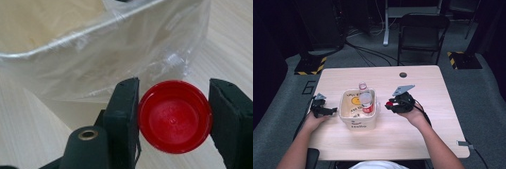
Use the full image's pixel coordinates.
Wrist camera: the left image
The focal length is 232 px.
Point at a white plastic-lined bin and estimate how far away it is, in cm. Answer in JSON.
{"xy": [88, 60], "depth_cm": 13.4}
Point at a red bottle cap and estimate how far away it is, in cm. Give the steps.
Position in the image: (173, 113)
Edges: (174, 80), (174, 153)
Size in pixels = 153 - 80 = 73 px
True size ≈ 2.9 cm
Distance from the camera = focal length * true size / size in pixels = 232 * 2.9 / 73 = 9.2 cm
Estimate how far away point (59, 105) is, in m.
0.167
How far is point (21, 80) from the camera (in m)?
0.129
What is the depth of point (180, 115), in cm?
9.4
